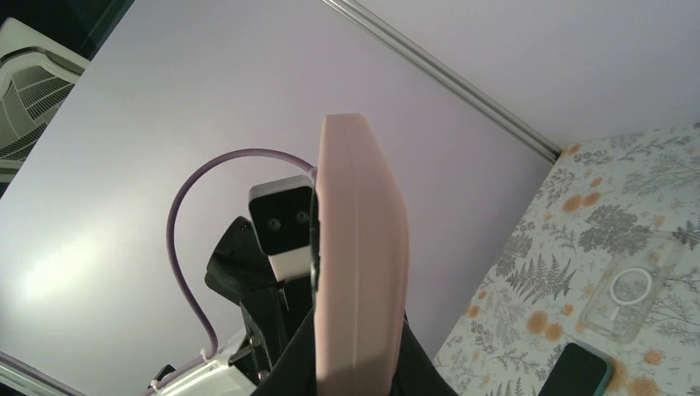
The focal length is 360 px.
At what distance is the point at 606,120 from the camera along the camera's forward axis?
0.640 meters

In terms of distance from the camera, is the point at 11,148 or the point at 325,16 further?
the point at 11,148

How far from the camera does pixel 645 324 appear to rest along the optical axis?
423mm

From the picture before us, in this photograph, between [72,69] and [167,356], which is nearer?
[167,356]

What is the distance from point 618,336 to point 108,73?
974 millimetres

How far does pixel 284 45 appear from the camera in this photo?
76.0cm

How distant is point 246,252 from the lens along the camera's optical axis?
29.6 centimetres

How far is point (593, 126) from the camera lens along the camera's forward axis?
2.220ft

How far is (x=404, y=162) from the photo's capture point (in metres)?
0.804

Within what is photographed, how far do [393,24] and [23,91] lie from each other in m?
1.916

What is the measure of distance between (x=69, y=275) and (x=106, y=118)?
0.334m

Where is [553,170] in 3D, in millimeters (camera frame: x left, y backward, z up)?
(-445, -776, 68)

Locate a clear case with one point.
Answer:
(632, 294)

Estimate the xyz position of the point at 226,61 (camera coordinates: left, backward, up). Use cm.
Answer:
(26.4, -74.5, 29.5)

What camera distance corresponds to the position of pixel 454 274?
82.8 centimetres

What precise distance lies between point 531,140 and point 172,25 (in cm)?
82.5

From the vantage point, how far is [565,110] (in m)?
0.688

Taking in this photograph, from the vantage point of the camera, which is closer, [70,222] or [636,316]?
[636,316]
